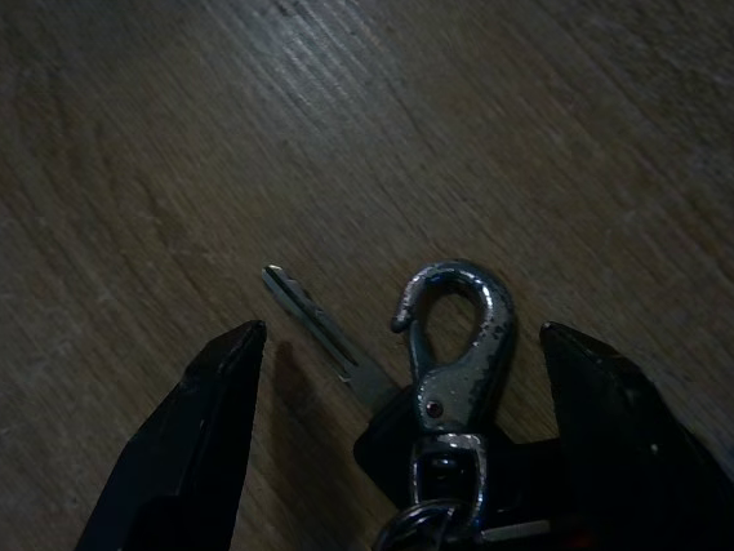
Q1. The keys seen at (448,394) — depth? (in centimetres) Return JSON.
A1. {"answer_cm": 11}

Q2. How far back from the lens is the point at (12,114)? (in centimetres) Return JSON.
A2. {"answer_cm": 14}

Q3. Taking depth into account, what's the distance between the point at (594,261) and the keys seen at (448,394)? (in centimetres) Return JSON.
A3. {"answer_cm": 4}

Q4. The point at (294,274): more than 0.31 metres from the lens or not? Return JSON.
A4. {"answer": false}

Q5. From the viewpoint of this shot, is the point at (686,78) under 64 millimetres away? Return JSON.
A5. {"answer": false}

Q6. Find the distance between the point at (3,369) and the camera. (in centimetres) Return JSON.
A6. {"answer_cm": 14}

